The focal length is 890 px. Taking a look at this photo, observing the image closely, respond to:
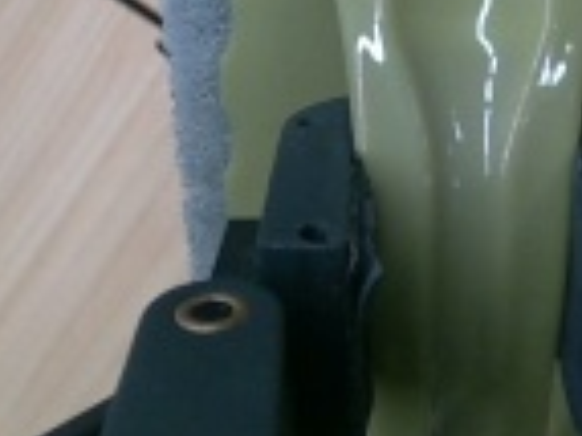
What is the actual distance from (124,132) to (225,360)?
0.31m

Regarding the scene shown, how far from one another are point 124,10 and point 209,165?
0.27 m

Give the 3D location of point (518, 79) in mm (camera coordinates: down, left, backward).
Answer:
(-14, -23, -86)

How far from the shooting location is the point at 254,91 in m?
0.12

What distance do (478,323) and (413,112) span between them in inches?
0.88

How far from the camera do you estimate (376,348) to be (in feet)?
0.30

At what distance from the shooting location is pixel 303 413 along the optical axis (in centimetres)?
8.1

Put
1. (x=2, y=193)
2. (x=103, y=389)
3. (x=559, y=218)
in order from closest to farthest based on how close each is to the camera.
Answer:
(x=559, y=218), (x=103, y=389), (x=2, y=193)

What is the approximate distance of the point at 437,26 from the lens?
3.46 inches

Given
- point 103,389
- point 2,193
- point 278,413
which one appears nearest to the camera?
point 278,413

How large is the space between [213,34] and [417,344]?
2.19 inches

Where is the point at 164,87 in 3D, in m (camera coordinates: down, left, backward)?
(-0.054, 0.051, -0.361)

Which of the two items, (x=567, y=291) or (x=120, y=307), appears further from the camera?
(x=120, y=307)

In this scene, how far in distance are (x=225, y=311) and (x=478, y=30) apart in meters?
0.04

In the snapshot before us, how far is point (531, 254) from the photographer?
8.8 cm

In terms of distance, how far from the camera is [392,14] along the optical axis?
0.09 metres

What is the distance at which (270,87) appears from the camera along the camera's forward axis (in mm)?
114

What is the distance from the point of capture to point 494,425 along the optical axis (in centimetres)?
9.2

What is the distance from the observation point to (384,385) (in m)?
0.09

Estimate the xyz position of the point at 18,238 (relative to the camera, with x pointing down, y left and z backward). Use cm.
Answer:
(0.7, 11.4, -38.5)

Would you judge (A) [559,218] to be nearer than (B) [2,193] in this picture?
Yes
